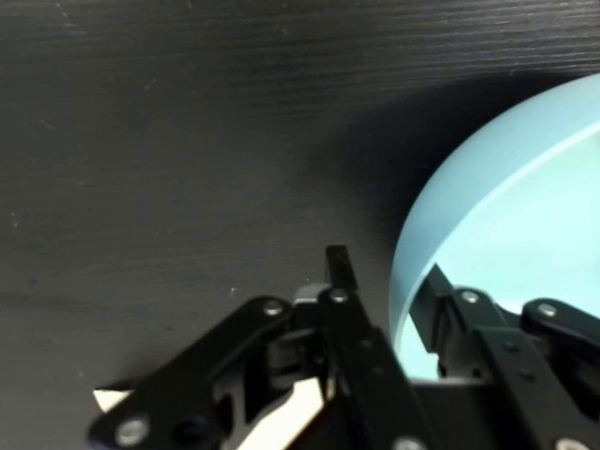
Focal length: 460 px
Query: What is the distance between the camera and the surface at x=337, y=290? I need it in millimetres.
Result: 129 millimetres.
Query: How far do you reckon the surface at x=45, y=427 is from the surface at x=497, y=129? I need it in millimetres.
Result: 285 millimetres.
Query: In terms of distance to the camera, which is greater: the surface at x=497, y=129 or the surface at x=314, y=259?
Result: The surface at x=314, y=259.
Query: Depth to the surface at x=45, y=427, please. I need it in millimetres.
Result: 266 millimetres.
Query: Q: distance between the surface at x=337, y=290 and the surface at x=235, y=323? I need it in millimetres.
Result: 32 millimetres.
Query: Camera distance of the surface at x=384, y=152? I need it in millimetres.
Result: 191 millimetres.
